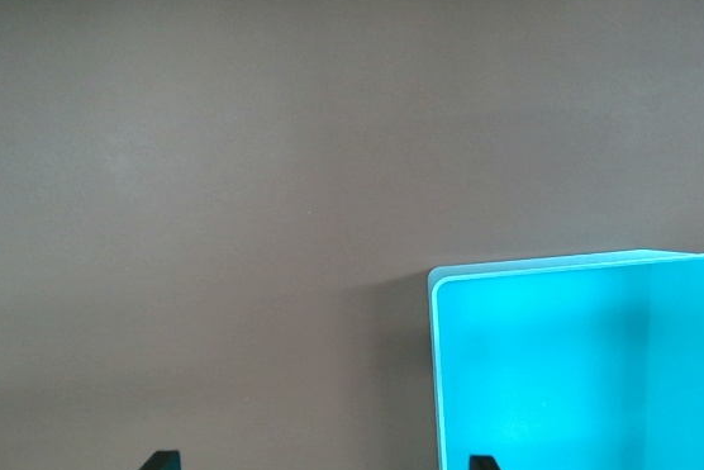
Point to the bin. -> (583, 412)
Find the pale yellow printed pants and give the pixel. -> I don't see the pale yellow printed pants anywhere in the frame.
